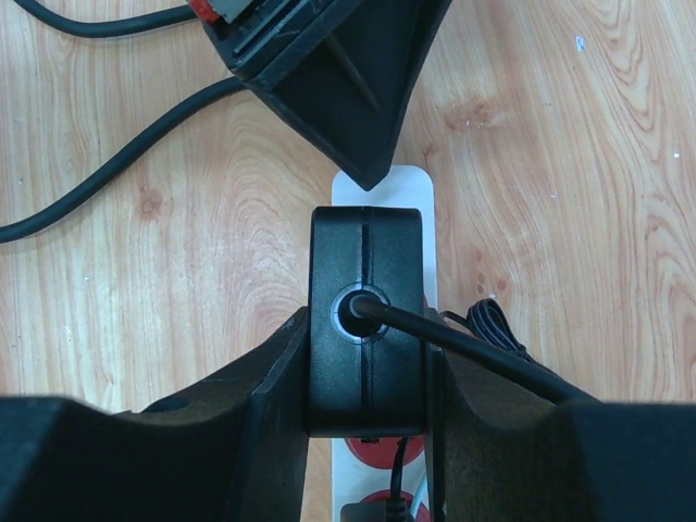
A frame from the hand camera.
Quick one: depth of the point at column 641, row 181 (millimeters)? about 241 mm
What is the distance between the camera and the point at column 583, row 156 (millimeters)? about 243 mm
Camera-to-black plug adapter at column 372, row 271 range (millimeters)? about 124 mm
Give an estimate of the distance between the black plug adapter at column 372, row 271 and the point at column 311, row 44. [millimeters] about 60 mm
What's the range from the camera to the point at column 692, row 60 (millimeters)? about 253 mm
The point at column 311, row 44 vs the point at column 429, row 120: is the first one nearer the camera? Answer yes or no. yes
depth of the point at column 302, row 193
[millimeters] about 237 mm
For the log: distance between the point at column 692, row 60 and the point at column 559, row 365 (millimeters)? about 197 mm
